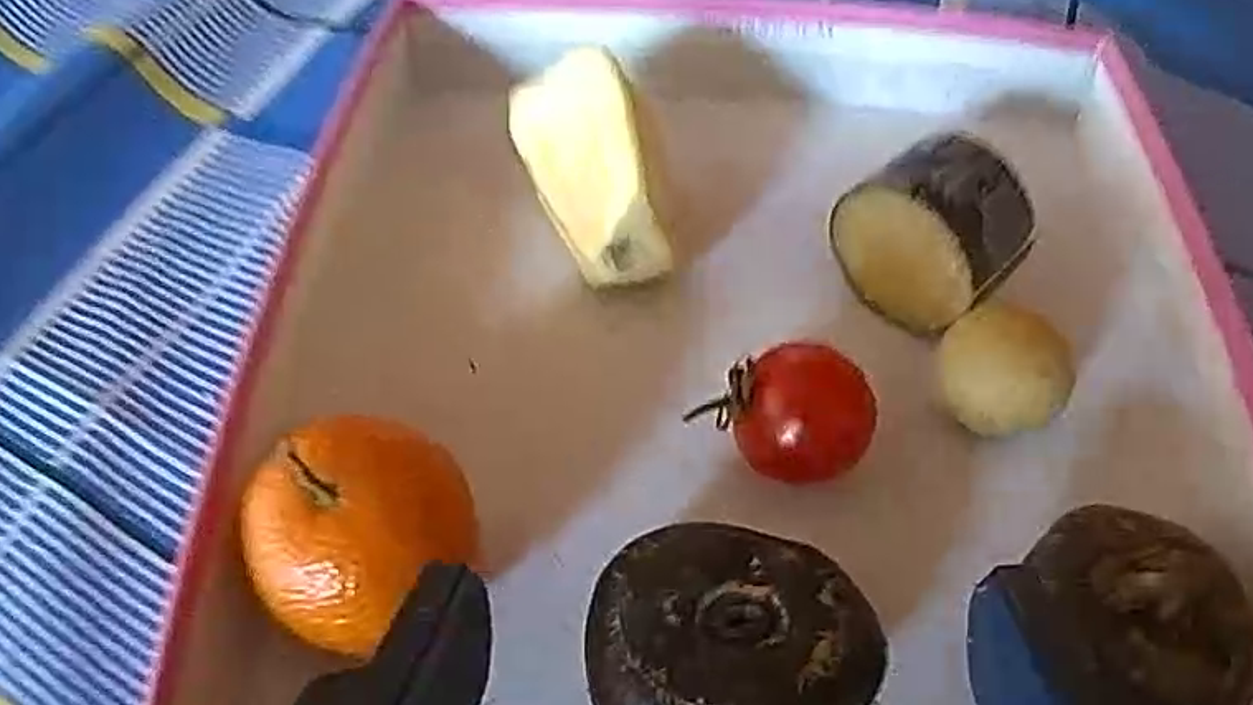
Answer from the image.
### Quick one: tapping the pale wedge to move it farther from the red tomato seen at <806, 413>. right or left side, as seen in the image? Format: JSON
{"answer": "right"}

### If this image were projected onto a thin translucent screen, which side of the red tomato seen at <806, 413> would the pale wedge seem to be on, right or left, to someone standing behind the screen? Format: JSON
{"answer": "right"}

